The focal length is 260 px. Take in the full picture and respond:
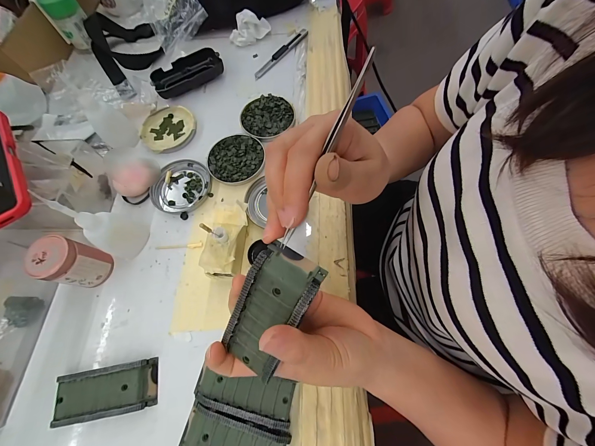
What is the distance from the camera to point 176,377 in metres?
0.27

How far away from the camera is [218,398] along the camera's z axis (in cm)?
24.2

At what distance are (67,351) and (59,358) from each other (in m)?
0.01

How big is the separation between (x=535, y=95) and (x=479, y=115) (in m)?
0.06

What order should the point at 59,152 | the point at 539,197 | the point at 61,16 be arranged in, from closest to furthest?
the point at 539,197 → the point at 59,152 → the point at 61,16

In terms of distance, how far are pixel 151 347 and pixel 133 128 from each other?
0.989ft

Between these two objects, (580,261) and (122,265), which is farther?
(122,265)

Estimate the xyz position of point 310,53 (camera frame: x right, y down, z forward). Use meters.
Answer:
(0.021, -0.283, 0.429)

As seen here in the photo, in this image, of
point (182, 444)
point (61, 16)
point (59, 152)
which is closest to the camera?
point (182, 444)

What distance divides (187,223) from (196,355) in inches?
6.05

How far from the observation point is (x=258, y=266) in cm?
16.5

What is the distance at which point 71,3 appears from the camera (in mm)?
420

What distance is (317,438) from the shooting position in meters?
0.23

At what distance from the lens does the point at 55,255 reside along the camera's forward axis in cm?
25.6

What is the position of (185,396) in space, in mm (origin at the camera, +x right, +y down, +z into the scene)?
(-112, 174, 258)

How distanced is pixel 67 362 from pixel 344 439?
295 mm

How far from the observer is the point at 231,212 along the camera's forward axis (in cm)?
29.2

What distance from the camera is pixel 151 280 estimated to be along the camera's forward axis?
0.30 metres

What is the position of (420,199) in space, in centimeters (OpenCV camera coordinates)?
(12.8, -2.4, 26.8)

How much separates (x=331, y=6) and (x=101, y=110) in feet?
1.41

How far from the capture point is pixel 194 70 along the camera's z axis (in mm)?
427

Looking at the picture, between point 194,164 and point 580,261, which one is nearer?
point 580,261

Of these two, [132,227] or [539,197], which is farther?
[132,227]
